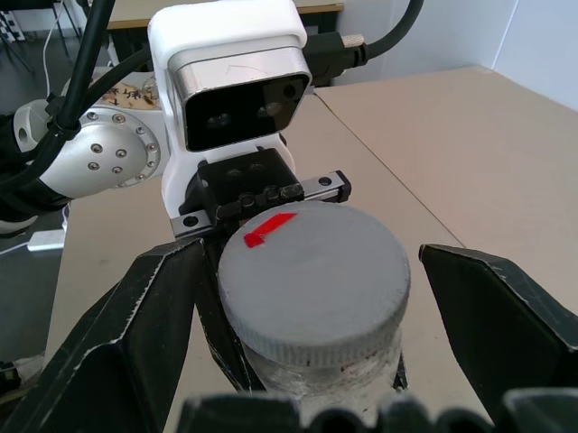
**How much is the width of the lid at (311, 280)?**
About 5 cm

